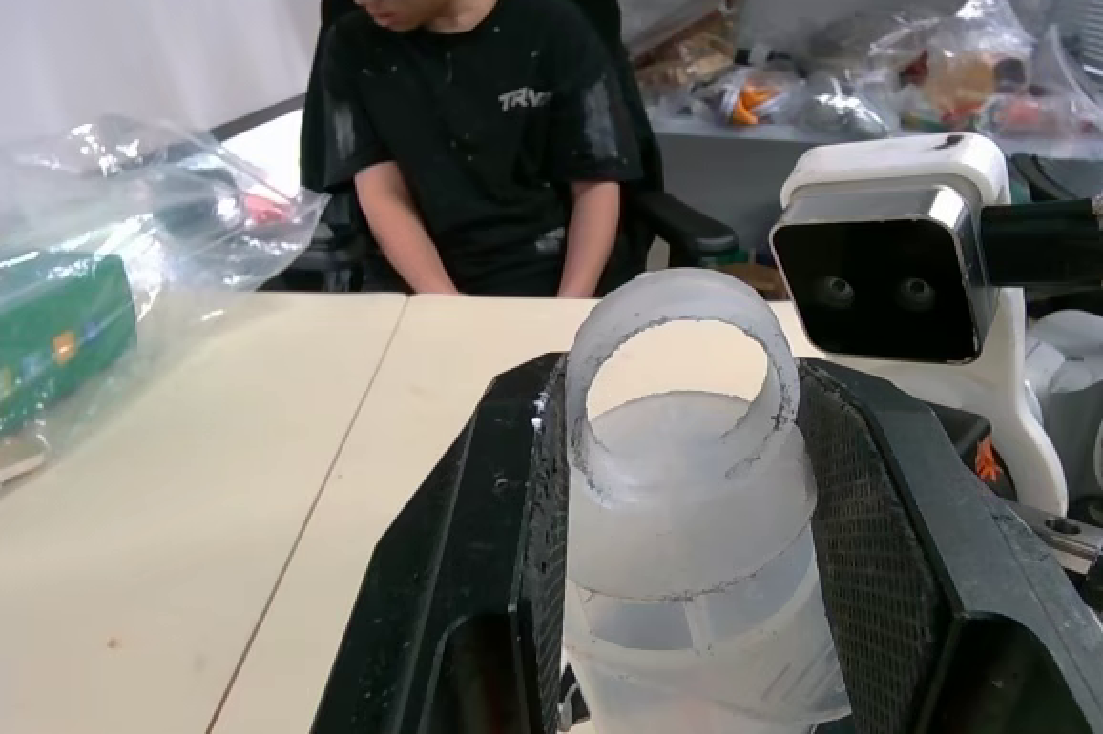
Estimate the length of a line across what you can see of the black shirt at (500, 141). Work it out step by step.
Physical size ~ 43.4 cm
Edges: (328, 182), (624, 113)
Size in the image = sqrt((624 - 328)**2 + (182 - 113)**2) = 304 px
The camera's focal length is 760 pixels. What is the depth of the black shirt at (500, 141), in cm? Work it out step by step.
Depth = focal length * physical size / size in the image = 760 * 43.4 / 304 = 108.5 cm
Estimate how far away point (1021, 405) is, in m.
0.172
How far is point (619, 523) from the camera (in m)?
0.098
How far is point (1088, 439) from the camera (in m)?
0.229
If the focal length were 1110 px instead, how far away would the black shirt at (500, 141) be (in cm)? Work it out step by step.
Depth = focal length * physical size / size in the image = 1110 * 43.4 / 304 = 158.5 cm
